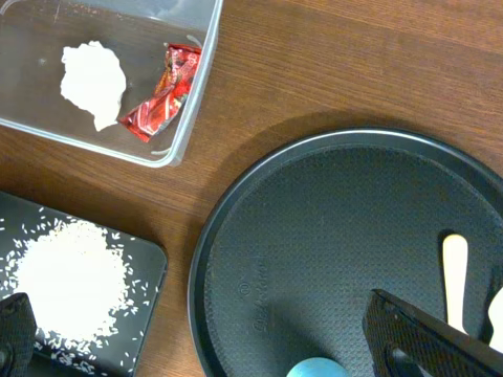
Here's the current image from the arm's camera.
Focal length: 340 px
The side offset from the fingertips to the shallow black tray @ x=330, y=223 works out to 140 mm right.
Right now, the red wrapper @ x=146, y=120 is 308 mm from the gripper tips.
Depth-wise, along the approach, the shallow black tray @ x=330, y=223 lies in front of the fingers by 248 mm.
